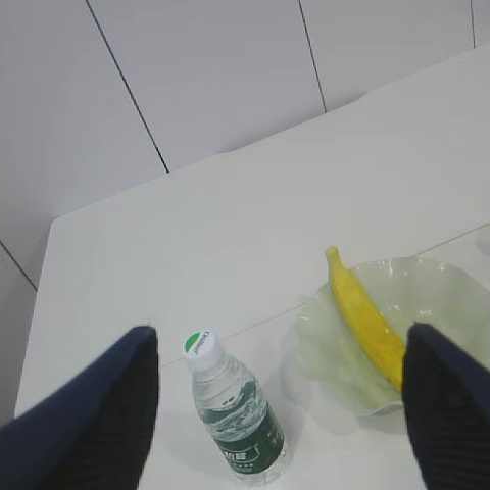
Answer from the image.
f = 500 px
To grasp the bottle, the gripper must open about 0.058 m.
The bottle appears at a camera distance of 0.429 m.
The estimated depth of the plate from the camera is 0.545 m.
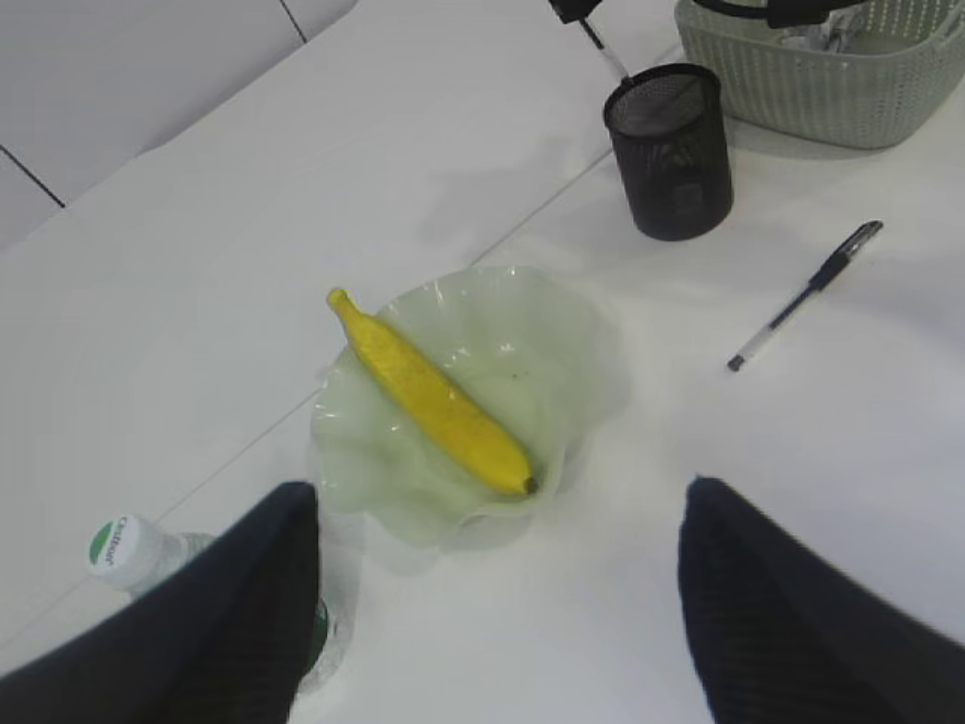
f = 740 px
To grasp the holder, the gripper must open about 0.079 m.
The holder appears at a camera distance of 0.527 m.
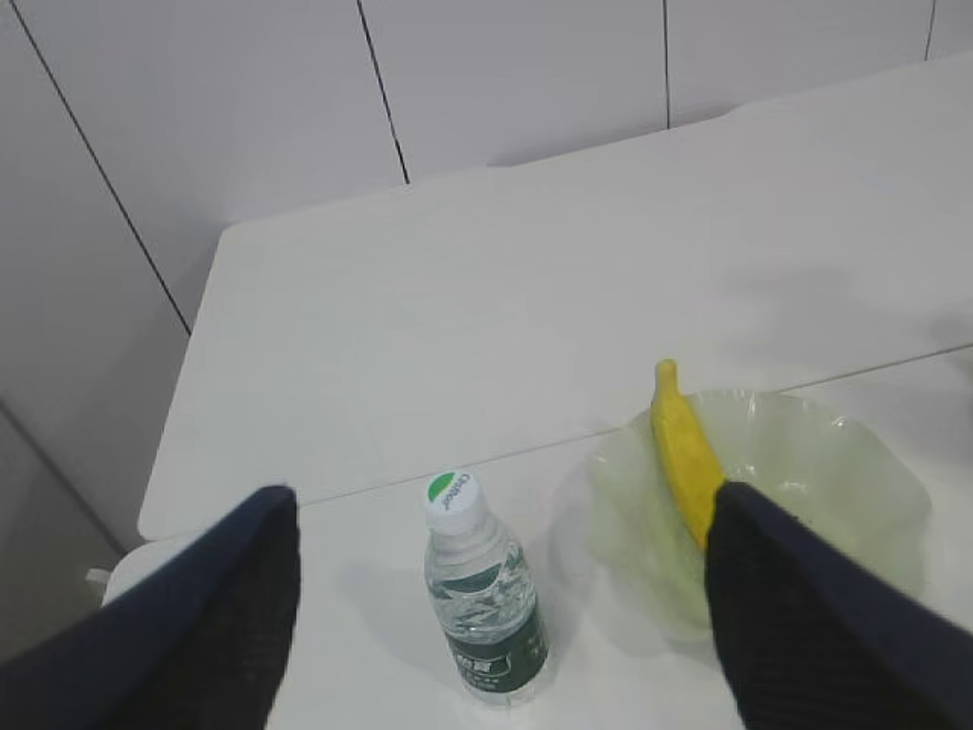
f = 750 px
To grasp the upright bottle, the gripper must open about 0.059 m.
The upright bottle appears at a camera distance of 0.405 m.
